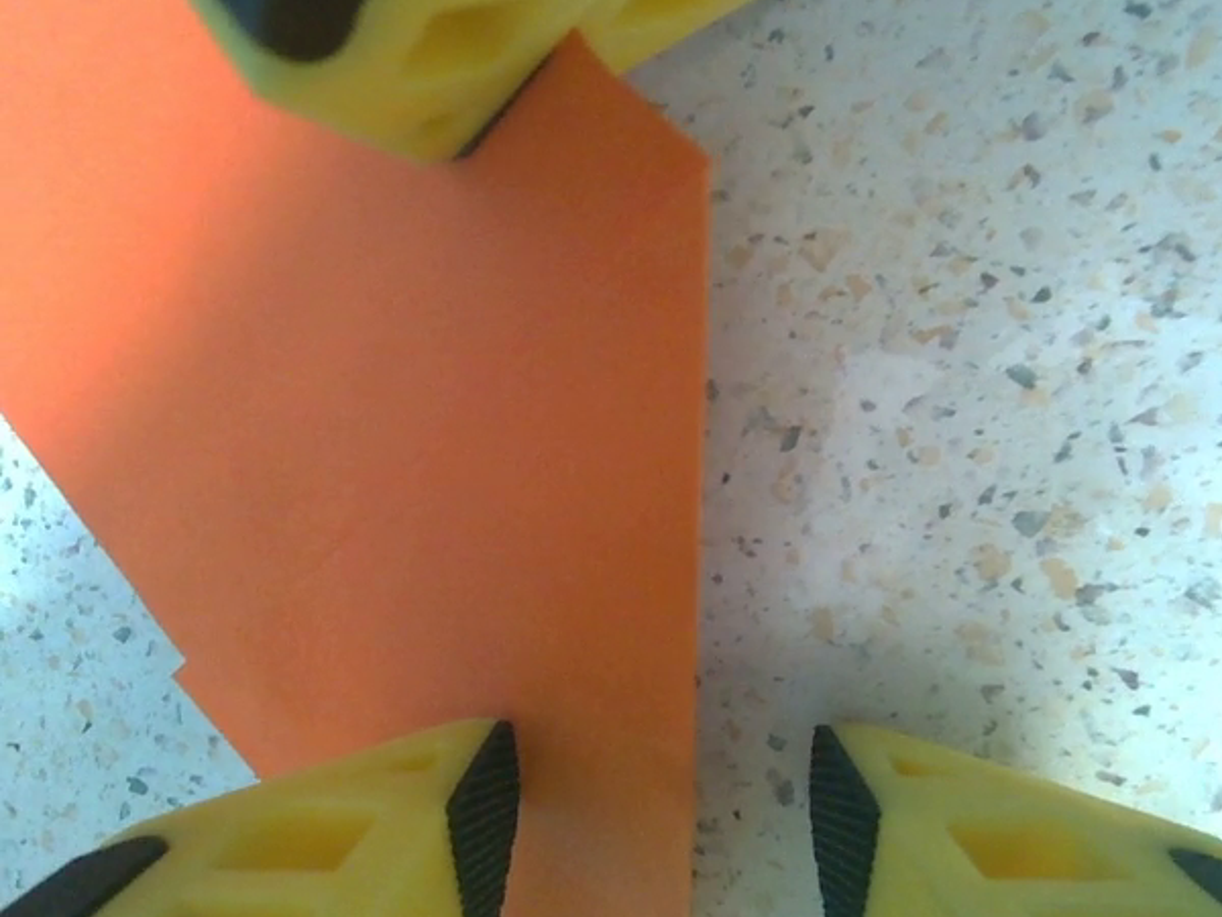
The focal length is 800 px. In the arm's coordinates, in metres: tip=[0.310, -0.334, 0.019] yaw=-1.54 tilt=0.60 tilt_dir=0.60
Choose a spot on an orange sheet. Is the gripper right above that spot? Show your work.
Orange sheet: at (363, 406)
Where the gripper would land: (664, 757)
Error right in the picture ≈ -0.034 m
Error up in the picture ≈ 0.042 m
Picture right, in the arm's axes = (cos(yaw), sin(yaw)) = (cos(-1.54), sin(-1.54)) = (0.031, -1.000)
Picture up, in the arm's axes = (-sin(yaw), cos(yaw)) = (1.000, 0.031)
Move = error right * picture right + error up * picture up = -0.034 * (0.031, -1.000) + 0.042 * (1.000, 0.031) = (0.041, 0.035) m
Target = tip + move = (0.310, -0.334) + (0.041, 0.035) = (0.351, -0.299) m
Length of the move = sqrt(0.041^2 + 0.035^2) = 0.054 m
Lined up (within 0.02 m)? 0.054 >= 0.02, so no
